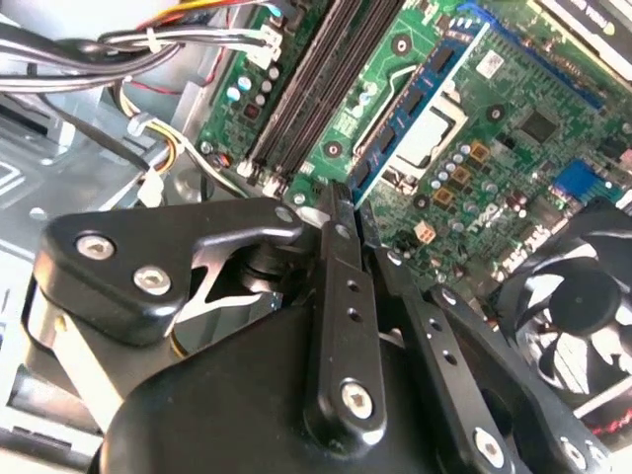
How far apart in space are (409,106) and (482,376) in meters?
0.10

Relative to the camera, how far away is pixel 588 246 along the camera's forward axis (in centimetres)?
21.4

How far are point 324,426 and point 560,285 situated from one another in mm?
205

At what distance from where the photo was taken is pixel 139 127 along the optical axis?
22.4 centimetres

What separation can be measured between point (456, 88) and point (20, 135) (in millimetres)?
283

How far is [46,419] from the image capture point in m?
0.18

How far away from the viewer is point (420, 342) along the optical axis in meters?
0.09

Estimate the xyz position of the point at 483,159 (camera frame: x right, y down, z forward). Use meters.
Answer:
(0.110, -0.049, 0.255)

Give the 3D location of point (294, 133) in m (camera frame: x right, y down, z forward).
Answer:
(-0.013, -0.064, 0.252)

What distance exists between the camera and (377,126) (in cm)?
24.9

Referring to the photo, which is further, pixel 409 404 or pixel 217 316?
pixel 217 316

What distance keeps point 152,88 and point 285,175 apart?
0.10 m

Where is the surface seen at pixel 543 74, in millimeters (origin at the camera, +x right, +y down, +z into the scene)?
(138, -96, 234)

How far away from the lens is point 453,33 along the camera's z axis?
14.6 centimetres

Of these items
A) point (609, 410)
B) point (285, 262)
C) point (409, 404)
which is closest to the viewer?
point (409, 404)

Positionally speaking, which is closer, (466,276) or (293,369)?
(293,369)

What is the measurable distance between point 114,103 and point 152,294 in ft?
0.63

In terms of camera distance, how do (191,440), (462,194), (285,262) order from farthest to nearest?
(462,194)
(285,262)
(191,440)

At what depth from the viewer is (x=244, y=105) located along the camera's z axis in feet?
0.81

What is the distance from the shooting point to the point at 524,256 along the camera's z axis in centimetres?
29.7

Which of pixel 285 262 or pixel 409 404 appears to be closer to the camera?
pixel 409 404

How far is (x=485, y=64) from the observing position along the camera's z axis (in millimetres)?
232

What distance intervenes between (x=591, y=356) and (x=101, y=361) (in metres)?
0.21
